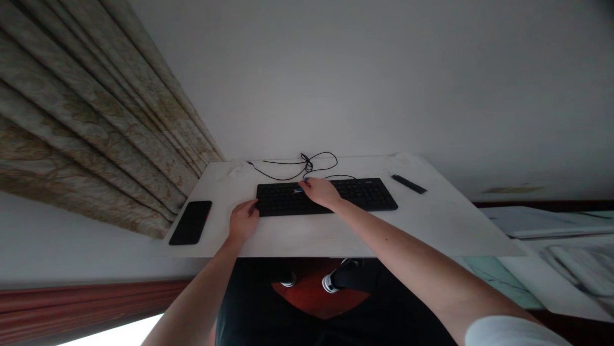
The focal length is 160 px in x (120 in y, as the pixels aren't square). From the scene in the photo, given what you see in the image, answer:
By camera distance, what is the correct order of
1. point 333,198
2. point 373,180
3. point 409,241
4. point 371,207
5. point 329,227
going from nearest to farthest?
point 409,241, point 333,198, point 329,227, point 371,207, point 373,180

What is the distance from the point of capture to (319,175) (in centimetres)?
58.9

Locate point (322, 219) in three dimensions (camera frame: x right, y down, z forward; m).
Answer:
(0.037, 0.162, 0.429)

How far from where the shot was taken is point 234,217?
1.294 feet

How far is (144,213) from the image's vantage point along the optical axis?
32.6cm

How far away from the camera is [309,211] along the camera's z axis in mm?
459

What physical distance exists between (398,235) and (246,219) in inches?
12.86

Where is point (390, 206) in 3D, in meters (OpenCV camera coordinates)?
(0.237, 0.130, 0.498)

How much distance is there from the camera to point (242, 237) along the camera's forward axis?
371mm

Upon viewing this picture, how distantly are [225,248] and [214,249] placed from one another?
94 mm

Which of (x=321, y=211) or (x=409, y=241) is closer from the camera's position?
(x=409, y=241)

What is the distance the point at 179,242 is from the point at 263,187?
11.76 inches

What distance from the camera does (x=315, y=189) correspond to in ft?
1.33

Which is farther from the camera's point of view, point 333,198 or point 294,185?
point 294,185

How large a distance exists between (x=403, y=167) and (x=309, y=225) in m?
0.45

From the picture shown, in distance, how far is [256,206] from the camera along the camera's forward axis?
0.47 meters

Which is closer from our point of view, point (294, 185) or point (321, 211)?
point (321, 211)

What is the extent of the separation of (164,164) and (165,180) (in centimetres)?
6.0

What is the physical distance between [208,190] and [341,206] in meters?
0.44

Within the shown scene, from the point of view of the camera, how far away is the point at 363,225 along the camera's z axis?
32.4 centimetres

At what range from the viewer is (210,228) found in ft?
1.39

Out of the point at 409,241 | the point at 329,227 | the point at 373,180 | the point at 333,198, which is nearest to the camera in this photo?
the point at 409,241

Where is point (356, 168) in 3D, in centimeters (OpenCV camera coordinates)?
(18.1, -2.3, 61.7)
